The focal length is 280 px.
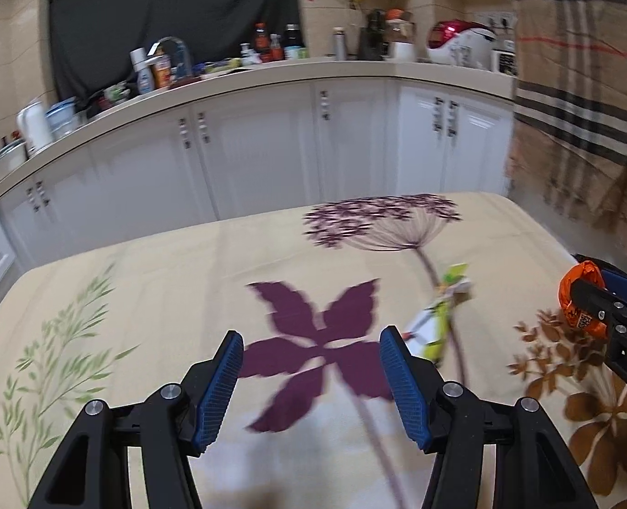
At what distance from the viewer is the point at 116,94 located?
1054mm

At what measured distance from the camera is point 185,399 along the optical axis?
67 millimetres

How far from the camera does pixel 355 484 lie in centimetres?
10.0

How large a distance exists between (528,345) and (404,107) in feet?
3.46

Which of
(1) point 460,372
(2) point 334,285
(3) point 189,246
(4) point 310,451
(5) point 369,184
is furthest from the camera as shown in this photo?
(5) point 369,184

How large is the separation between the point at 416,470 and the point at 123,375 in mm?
195

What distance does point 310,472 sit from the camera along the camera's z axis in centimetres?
10.7

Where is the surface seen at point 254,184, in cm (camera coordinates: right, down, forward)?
(-22.8, -27.5, 106.2)

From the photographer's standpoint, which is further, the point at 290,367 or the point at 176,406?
the point at 290,367

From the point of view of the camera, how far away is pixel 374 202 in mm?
299

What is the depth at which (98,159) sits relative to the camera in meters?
0.79

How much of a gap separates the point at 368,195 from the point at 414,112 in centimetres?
44.3

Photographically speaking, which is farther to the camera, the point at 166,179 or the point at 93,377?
the point at 166,179

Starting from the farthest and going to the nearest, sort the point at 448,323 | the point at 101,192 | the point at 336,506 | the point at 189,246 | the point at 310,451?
the point at 101,192, the point at 189,246, the point at 448,323, the point at 310,451, the point at 336,506

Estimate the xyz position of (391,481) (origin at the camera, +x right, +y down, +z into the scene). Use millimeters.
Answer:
(38, 109, 99)

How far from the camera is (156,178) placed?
91.8 centimetres

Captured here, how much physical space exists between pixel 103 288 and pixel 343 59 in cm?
149.4

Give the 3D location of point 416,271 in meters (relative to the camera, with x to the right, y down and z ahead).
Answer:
(0.082, 0.013, 0.213)

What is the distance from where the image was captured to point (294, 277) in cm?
22.0

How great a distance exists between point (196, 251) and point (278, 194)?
0.89m

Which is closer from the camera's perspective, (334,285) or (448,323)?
(448,323)

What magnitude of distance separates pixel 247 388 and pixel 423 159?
1019 mm

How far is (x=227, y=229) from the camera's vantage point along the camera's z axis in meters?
0.29
